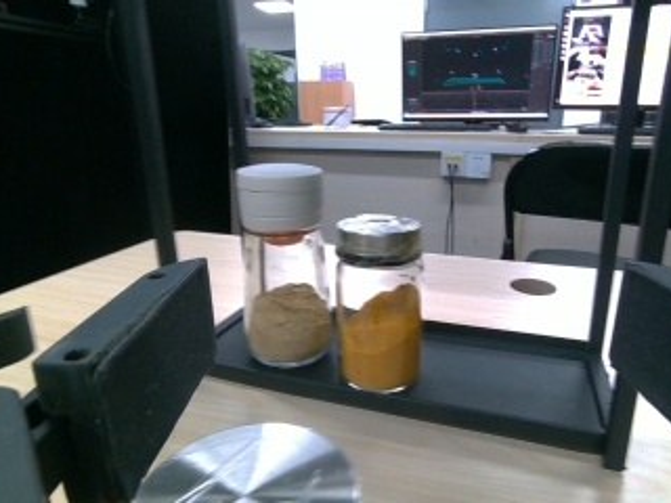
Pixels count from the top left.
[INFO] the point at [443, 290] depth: 52 centimetres
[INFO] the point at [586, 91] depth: 162 centimetres
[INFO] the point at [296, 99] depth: 419 centimetres
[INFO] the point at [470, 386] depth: 33 centimetres
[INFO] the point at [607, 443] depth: 25 centimetres
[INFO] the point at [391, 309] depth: 28 centimetres
